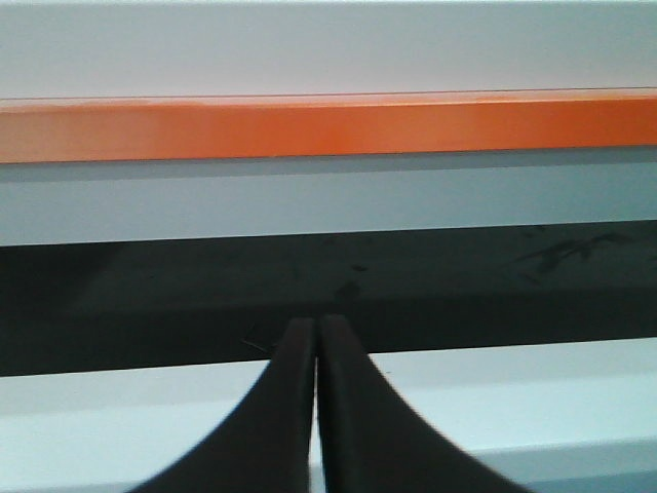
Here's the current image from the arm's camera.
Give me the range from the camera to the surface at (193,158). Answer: 213 millimetres
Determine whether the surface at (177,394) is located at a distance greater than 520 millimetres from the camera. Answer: nope
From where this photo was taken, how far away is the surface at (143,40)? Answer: 204 millimetres
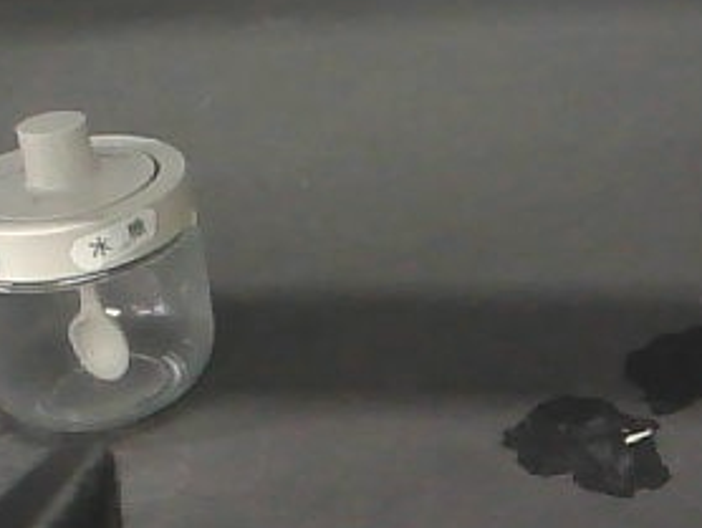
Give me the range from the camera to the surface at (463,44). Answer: 772 millimetres
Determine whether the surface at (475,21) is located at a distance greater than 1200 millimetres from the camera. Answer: nope
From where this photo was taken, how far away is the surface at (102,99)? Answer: 743 millimetres
